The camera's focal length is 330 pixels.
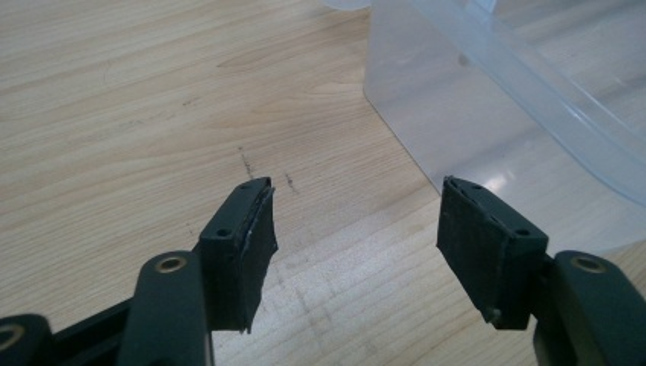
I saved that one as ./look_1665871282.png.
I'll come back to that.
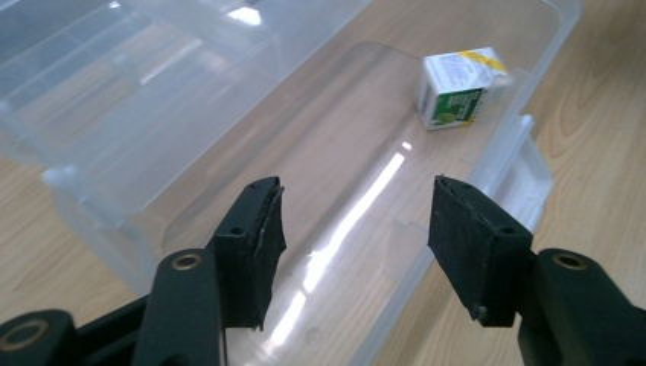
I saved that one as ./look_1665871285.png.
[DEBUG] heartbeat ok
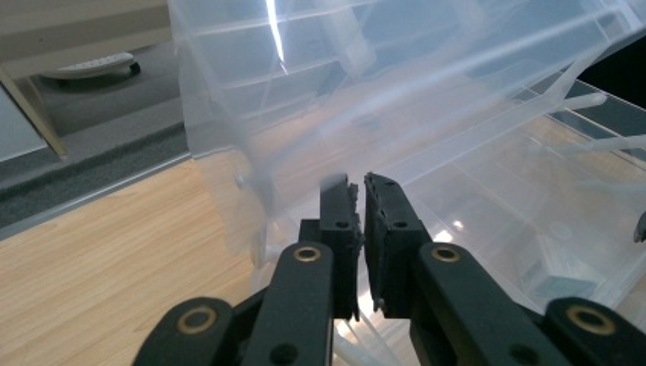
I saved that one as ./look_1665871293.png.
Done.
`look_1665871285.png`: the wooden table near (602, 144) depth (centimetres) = 28.2
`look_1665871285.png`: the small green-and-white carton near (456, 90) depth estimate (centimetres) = 25.9
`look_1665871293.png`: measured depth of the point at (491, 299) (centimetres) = 5.8
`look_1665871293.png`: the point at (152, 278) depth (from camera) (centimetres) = 32.6
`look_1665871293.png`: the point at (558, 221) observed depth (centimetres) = 37.9
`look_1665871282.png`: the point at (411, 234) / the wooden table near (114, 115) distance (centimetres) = 21.4
